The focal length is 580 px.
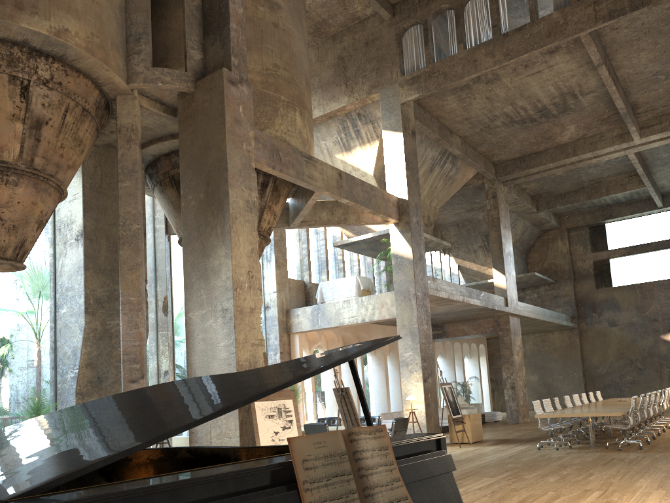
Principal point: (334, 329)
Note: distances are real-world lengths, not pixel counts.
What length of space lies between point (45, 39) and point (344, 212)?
816cm

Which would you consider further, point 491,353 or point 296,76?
point 491,353

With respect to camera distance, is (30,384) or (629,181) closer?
(629,181)

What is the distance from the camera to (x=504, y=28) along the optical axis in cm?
1370

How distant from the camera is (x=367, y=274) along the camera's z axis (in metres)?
21.6

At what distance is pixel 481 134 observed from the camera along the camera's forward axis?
60.3ft

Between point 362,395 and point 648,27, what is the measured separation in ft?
50.0

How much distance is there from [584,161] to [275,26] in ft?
41.9

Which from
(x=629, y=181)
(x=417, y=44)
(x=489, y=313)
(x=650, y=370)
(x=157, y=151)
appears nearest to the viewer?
(x=157, y=151)

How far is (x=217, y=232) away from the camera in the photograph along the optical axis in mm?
8640

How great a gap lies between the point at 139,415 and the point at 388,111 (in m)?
14.9

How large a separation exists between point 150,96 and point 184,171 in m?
1.45

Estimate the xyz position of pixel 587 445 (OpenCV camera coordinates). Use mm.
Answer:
(5472, 2501, 12442)

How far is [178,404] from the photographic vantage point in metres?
1.58

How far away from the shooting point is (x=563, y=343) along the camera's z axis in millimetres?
27985

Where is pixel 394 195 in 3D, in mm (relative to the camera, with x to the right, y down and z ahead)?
(1547, -3454, 14854)

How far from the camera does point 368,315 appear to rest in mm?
15594

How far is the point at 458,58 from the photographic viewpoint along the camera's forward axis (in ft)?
45.9

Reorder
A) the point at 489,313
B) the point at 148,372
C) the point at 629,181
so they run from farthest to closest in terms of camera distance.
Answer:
the point at 148,372
the point at 629,181
the point at 489,313

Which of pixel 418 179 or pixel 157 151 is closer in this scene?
pixel 157 151

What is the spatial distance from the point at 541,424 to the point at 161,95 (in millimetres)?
9662

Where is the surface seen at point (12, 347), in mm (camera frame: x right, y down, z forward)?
(-23004, 1289, 40965)

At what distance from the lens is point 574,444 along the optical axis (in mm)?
12721
